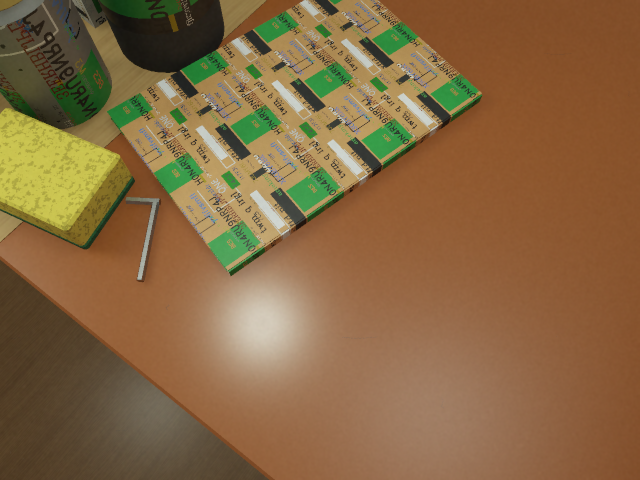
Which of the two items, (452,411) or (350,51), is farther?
(350,51)

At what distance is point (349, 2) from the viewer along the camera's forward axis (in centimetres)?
43.6

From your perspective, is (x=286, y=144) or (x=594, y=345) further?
(x=286, y=144)

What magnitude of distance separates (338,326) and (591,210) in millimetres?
202

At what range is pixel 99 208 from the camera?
1.137ft

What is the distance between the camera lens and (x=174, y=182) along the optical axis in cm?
36.5

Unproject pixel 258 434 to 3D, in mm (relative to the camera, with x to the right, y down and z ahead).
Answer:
(-37, 116, 310)

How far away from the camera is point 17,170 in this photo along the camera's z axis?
339 millimetres

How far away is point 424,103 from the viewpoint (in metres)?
0.395

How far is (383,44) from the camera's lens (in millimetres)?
418

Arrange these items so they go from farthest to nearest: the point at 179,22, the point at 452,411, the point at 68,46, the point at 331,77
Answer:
the point at 331,77
the point at 179,22
the point at 68,46
the point at 452,411

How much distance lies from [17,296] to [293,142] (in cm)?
117.0

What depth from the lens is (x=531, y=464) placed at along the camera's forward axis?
12.02 inches

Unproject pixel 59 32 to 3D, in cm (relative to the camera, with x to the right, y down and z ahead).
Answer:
(-16.3, -13.0, 32.6)

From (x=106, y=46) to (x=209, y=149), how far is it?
5.57 inches

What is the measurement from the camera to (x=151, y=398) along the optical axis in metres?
1.184

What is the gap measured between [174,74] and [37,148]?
116mm
